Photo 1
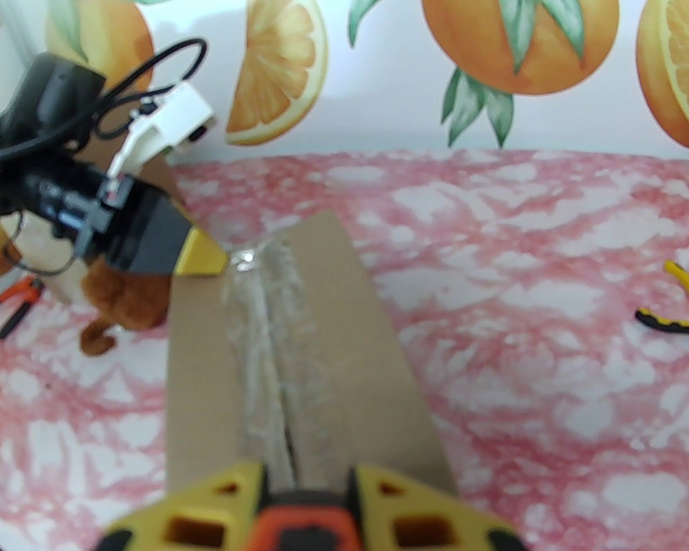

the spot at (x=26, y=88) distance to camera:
25.6 centimeters
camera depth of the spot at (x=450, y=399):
38.7 centimeters
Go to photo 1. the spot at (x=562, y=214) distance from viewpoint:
50.8 centimeters
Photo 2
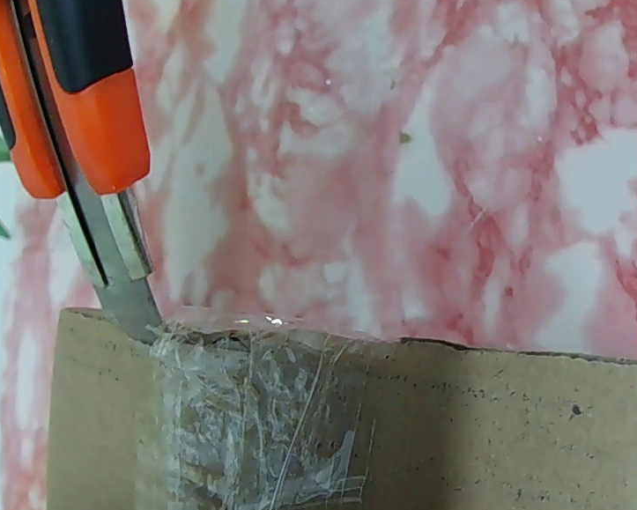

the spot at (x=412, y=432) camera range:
9.5 centimeters
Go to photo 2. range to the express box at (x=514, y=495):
8.4 centimeters
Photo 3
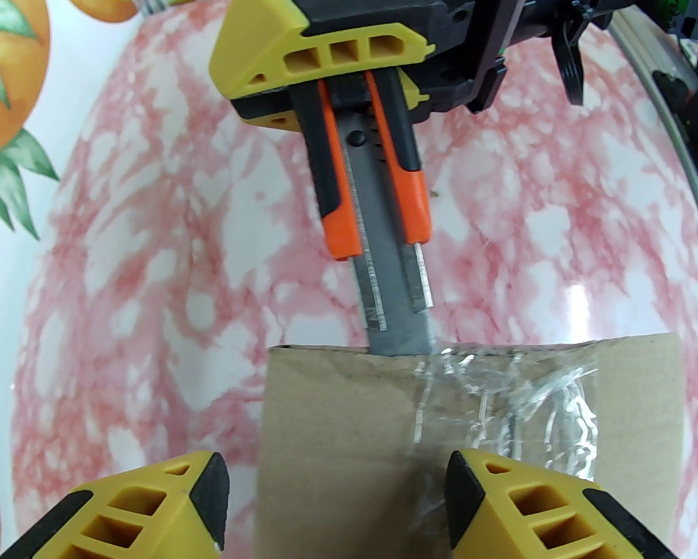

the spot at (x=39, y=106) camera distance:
32.0 centimeters
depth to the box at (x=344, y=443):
10.6 centimeters
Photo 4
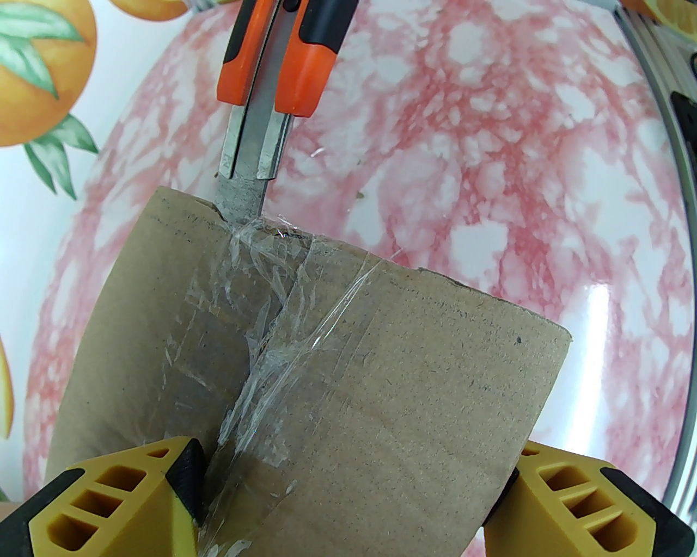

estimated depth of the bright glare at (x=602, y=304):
20.5 centimeters
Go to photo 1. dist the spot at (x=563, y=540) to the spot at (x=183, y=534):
33.0 centimeters
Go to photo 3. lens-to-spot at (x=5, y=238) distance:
29.8 centimeters
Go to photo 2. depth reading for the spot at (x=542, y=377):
8.5 centimeters
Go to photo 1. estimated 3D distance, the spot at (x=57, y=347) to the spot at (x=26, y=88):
39.9 centimeters
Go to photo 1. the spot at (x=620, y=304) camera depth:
40.5 centimeters
